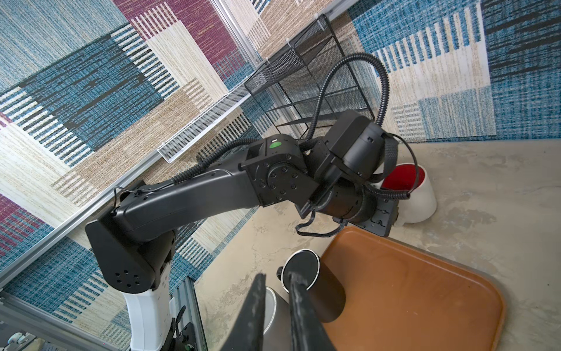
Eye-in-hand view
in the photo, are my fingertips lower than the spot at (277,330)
No.
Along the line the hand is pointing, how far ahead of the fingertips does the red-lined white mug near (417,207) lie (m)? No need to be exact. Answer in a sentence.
In the pointing direction, the distance still to close between the jaws and the red-lined white mug near (417,207) is 0.23 meters.
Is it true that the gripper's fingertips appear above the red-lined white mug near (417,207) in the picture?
No.
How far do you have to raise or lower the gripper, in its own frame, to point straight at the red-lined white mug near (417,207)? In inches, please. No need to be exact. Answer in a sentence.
The up/down move of the end effector in its own frame that lines it up with the red-lined white mug near (417,207) is 5 inches down.
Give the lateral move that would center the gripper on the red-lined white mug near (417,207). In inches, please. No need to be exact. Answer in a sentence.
The off-center distance of the red-lined white mug near (417,207) from the gripper centerline is 10 inches right.
